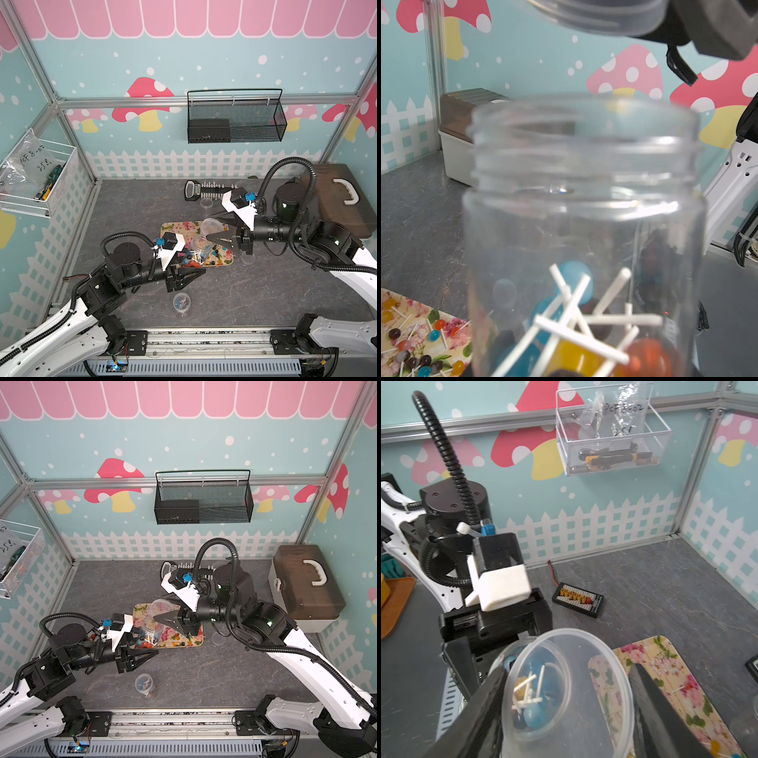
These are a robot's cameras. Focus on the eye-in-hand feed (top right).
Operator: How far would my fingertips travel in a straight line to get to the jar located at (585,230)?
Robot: Around 59 mm to the jar located at (585,230).
